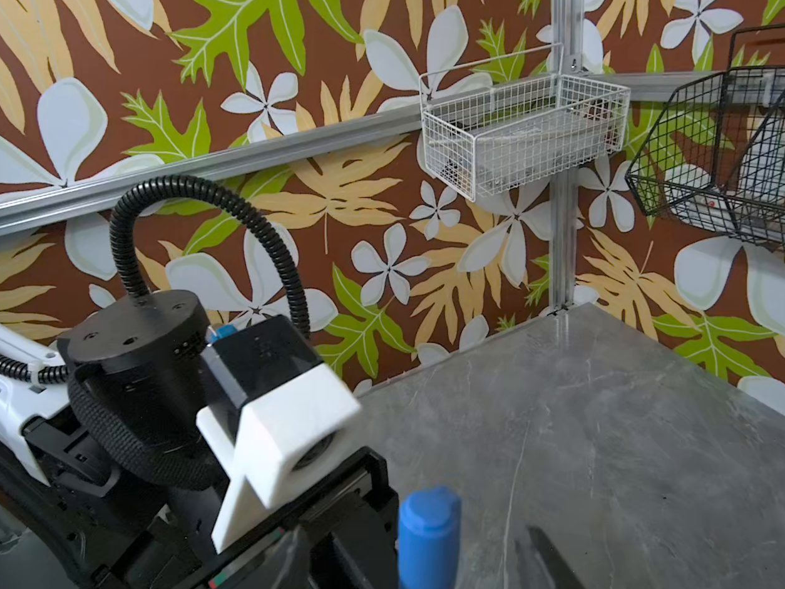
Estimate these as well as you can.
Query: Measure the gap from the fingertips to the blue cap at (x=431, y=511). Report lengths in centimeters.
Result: 1.6 centimeters
